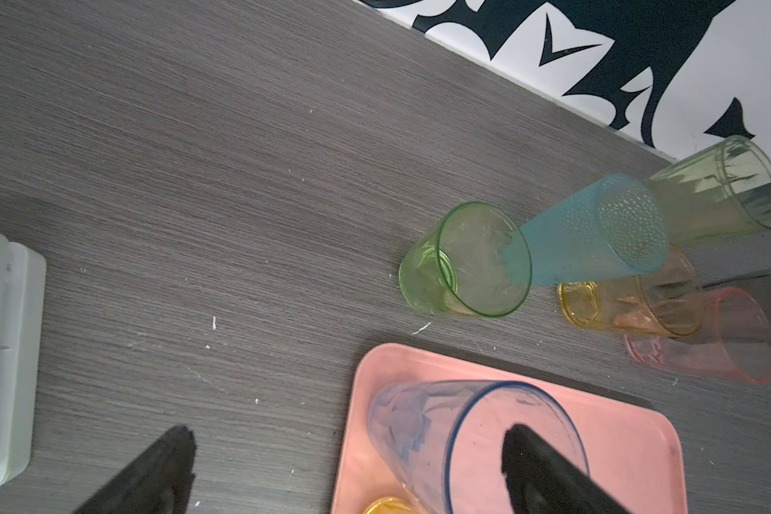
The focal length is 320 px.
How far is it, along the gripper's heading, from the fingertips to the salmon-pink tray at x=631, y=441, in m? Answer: 0.167 m
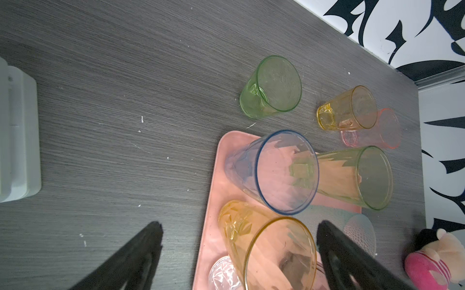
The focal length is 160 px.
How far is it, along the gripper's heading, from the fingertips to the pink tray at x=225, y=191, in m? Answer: 0.154 m
